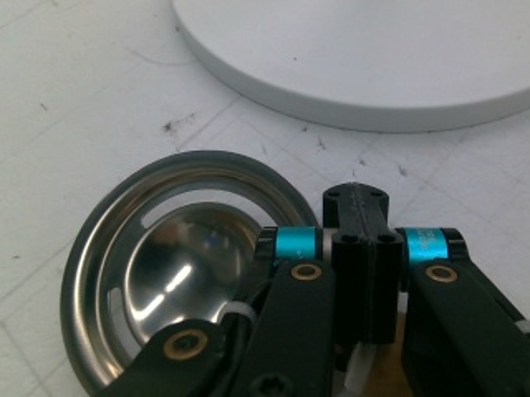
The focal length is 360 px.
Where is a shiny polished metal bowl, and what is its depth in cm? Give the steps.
Pixel: (161, 265)
Edges: (63, 339), (268, 167)
Size in the image = √((268 − 63)² + (339 − 167)²) = 268 px
Real size ≈ 7.3 cm
Distance from the camera = focal length × real size / size in the image = 360 × 7.3 / 268 = 9.8 cm
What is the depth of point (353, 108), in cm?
12.4
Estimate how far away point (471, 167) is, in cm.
12.2
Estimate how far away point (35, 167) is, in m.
0.132
